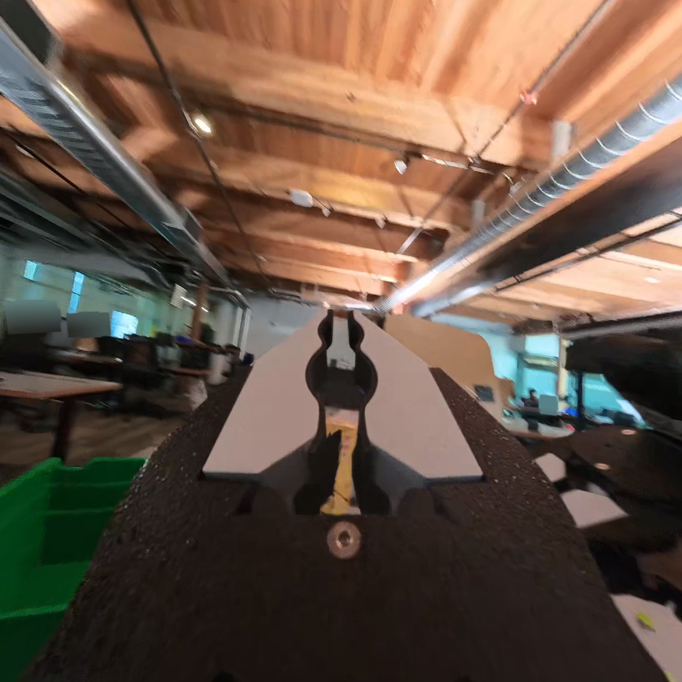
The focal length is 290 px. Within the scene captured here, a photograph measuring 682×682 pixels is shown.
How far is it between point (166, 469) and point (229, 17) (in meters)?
3.249

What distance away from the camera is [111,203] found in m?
4.822

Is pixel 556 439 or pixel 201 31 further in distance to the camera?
pixel 201 31

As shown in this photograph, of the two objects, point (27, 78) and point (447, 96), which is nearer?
point (27, 78)

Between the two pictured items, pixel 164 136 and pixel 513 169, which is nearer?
pixel 513 169

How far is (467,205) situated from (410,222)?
86.6 cm

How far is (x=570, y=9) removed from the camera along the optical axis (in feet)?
5.922

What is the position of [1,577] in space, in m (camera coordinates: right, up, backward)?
(-0.274, -0.191, -0.231)

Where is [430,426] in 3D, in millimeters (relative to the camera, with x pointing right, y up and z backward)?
(23, -22, -75)

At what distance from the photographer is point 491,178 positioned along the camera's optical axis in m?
3.346

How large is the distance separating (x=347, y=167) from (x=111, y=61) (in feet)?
7.422

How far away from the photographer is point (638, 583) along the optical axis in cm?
17.0

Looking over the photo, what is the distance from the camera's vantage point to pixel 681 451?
0.186 meters

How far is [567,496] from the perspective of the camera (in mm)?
193

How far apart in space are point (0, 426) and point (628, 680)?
436.8 cm

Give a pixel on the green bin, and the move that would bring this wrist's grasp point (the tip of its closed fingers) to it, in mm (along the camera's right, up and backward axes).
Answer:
(44, 535), offset (-294, -208, -132)

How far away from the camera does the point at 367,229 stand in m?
4.884

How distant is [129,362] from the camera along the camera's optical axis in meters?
3.955
